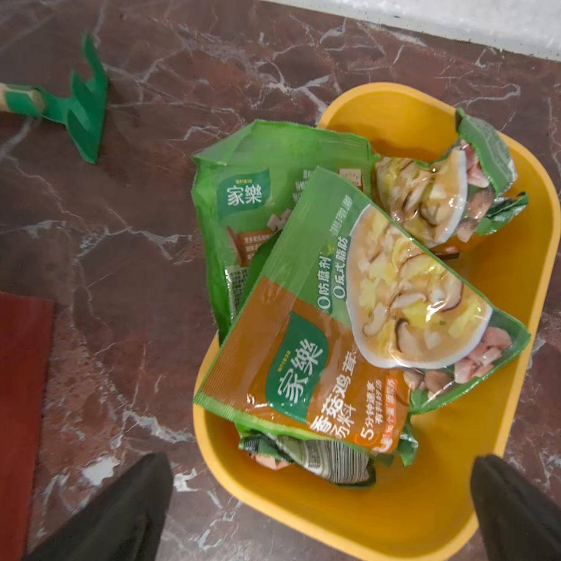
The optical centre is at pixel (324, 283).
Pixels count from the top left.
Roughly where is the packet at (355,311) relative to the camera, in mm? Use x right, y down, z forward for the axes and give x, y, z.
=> (20, 13, 168)
